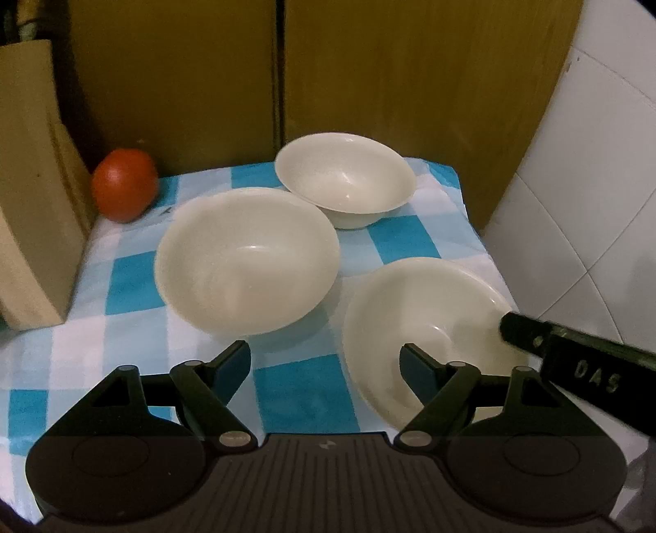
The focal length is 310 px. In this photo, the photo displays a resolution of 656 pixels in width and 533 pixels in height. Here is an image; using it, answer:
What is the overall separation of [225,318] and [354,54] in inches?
9.86

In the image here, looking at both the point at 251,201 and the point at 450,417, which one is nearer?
the point at 450,417

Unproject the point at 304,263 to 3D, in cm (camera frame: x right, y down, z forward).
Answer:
(-1.6, -1.0, 20.4)

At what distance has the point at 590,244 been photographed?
297mm

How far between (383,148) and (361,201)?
0.178ft

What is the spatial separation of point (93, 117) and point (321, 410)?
1.057 feet

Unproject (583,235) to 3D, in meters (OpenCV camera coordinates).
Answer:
(0.347, -0.057, 0.308)

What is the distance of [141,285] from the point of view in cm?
20.5

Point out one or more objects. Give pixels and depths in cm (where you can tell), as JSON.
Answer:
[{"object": "knife block", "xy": [31, 185]}, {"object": "cloth", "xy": [295, 381], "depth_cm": 17.8}, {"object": "tomato", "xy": [124, 190], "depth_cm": 21.0}]

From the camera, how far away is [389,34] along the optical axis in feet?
0.695

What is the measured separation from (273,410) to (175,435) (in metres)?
0.118

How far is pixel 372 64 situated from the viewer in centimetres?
23.7

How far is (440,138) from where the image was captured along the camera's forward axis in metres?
0.325

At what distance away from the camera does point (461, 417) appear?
0.074 meters

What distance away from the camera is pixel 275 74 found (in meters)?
0.234

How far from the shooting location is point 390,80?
25.5cm

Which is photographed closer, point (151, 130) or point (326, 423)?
point (326, 423)

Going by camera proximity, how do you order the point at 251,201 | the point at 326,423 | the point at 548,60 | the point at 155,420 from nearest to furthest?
1. the point at 155,420
2. the point at 326,423
3. the point at 251,201
4. the point at 548,60
